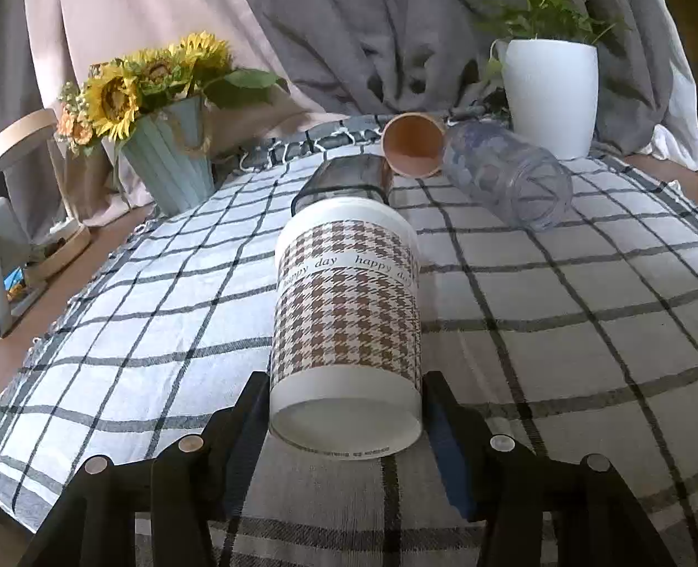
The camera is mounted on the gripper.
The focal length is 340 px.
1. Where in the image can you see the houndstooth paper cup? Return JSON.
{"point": [347, 315]}
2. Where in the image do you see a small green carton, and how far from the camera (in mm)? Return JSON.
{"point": null, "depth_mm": null}
